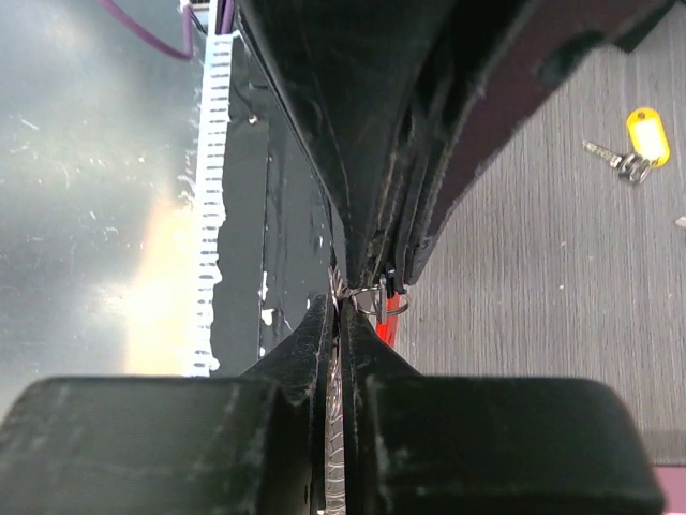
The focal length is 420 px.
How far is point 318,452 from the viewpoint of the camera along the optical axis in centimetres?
6.4

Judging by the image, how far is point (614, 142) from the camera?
33.3 centimetres

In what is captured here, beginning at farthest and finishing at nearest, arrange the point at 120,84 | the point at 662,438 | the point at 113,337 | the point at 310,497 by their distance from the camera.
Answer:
1. the point at 120,84
2. the point at 113,337
3. the point at 662,438
4. the point at 310,497

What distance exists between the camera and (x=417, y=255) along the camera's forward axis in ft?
0.324

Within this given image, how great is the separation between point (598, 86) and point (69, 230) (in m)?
0.484

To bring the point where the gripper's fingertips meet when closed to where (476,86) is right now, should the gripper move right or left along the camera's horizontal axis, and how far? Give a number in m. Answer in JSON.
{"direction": "right", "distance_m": 0.019}

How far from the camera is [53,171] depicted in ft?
1.320

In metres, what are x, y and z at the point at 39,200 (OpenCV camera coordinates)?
(-0.295, -0.055, 0.401)

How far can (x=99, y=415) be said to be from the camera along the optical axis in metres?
0.032

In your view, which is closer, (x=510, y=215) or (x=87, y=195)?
(x=510, y=215)

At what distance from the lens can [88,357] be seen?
37.8 cm

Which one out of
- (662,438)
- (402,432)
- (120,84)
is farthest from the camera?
(120,84)

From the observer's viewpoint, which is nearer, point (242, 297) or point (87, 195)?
point (242, 297)

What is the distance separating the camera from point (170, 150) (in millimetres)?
387

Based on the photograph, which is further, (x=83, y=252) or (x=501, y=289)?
(x=83, y=252)

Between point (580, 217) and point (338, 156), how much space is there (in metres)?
0.329

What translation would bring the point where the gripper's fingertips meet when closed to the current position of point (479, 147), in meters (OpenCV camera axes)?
(0.024, -0.035, -0.084)

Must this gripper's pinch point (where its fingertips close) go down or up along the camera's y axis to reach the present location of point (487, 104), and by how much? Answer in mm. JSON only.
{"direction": "up", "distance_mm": 38}

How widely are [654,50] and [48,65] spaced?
552 millimetres

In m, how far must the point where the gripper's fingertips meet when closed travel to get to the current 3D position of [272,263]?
0.222

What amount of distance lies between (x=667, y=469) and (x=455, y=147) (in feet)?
1.177

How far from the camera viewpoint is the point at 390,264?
0.102m

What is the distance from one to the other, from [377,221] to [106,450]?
0.196 feet

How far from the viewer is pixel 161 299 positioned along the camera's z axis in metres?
0.374

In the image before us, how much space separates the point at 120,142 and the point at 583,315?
43.3 cm

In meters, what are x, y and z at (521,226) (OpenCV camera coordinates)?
(0.142, -0.024, 0.337)

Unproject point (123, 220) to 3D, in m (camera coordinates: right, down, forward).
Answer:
(-0.204, -0.034, 0.386)
